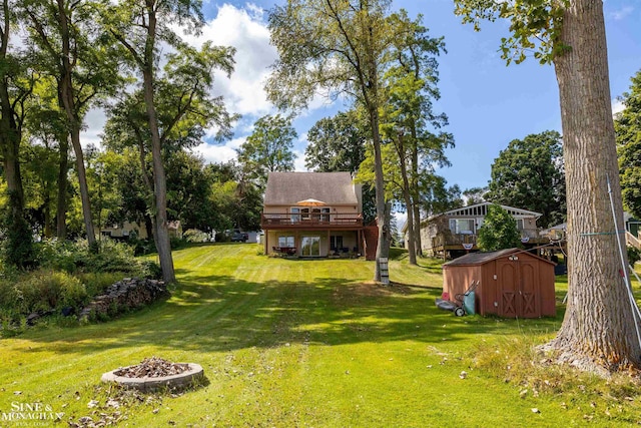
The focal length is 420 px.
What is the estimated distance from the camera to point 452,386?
5.90m

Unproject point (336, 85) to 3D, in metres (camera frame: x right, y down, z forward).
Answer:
(0.75, -6.16, 20.28)

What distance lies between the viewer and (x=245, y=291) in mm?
18703

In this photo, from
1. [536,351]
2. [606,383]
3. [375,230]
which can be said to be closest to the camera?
[606,383]

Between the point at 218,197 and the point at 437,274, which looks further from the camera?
the point at 218,197

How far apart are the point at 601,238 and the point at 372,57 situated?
14.8m

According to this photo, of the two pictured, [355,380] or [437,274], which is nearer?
[355,380]

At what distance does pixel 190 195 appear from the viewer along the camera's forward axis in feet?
133

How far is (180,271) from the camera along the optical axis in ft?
80.3

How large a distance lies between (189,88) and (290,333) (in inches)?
580

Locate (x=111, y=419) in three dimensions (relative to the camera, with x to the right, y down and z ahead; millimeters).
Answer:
(-2345, 2306, 4742)

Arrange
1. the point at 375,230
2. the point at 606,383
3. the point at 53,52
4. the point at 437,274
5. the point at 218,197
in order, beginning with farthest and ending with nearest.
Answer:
the point at 218,197 → the point at 375,230 → the point at 437,274 → the point at 53,52 → the point at 606,383

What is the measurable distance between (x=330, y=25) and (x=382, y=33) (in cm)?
231

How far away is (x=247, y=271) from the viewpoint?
82.4 ft

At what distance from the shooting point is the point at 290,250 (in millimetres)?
32594

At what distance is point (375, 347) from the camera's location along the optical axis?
8.52 metres

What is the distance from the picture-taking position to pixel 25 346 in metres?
8.38

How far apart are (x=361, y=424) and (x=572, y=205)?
457cm

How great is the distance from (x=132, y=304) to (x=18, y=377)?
322 inches

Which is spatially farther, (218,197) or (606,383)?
(218,197)

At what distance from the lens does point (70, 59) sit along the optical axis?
19.8 metres

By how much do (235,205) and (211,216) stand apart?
25.5 ft

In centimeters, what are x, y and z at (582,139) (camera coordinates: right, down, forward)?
(395, -112, 637)
